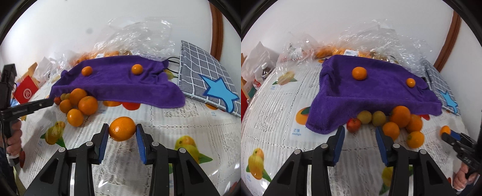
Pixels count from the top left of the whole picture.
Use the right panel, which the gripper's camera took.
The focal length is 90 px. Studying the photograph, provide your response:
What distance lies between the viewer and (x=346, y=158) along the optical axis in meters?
0.117

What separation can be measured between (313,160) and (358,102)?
11.0 cm

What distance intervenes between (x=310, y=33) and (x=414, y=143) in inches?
21.72

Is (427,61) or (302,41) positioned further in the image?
(427,61)

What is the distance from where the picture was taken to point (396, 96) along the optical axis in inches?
9.09

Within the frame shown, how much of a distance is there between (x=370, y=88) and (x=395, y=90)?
0.261 ft

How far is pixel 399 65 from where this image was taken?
0.320m

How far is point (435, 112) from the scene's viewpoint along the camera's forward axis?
8.46 inches

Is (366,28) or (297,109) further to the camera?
(366,28)

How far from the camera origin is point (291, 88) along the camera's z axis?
18.2 centimetres

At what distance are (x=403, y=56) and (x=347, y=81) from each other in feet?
0.971

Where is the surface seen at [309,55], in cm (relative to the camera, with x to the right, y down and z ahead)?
(-17.6, -17.4, 25.5)

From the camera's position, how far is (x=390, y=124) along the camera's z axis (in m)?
0.143

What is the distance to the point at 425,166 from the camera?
4.6 centimetres

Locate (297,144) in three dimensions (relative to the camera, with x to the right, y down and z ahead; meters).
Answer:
(-0.098, 0.062, 0.110)

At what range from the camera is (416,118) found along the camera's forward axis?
15.6 centimetres

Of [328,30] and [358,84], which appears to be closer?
[358,84]

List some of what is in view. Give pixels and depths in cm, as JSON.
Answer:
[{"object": "red fruit", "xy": [353, 124], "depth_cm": 14.0}]
